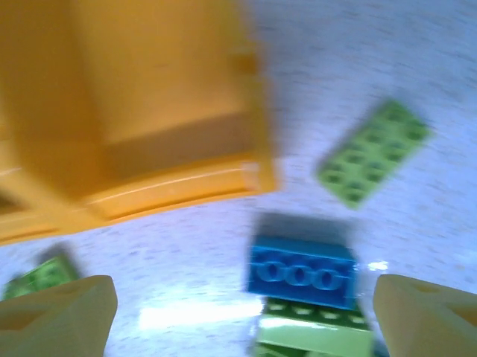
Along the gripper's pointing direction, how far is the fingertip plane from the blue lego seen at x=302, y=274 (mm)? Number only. 65
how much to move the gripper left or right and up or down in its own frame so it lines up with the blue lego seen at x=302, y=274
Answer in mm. 36 right, 56 down
